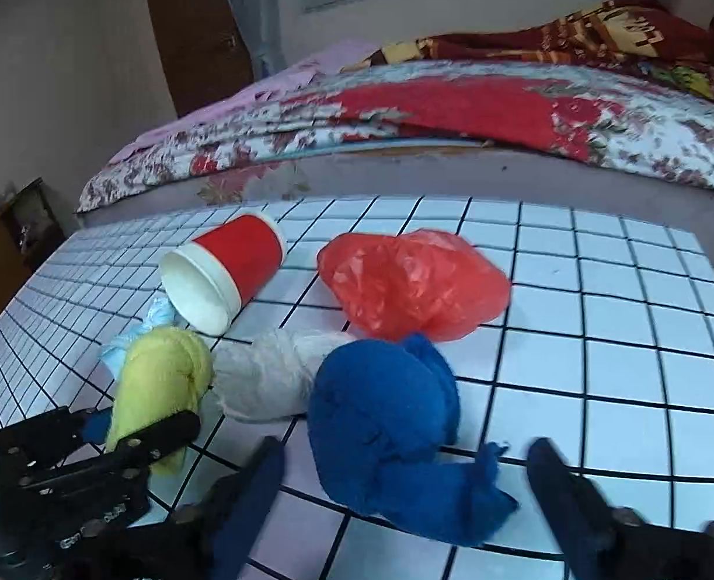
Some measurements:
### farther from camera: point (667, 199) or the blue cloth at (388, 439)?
point (667, 199)

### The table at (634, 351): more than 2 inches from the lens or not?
yes

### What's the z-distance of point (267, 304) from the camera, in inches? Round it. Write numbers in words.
ten inches

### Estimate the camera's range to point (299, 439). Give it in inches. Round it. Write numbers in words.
six inches

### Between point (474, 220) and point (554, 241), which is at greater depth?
point (474, 220)

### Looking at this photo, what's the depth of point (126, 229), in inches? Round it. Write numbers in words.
twenty-one inches

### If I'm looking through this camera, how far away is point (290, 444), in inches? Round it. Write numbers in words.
six inches

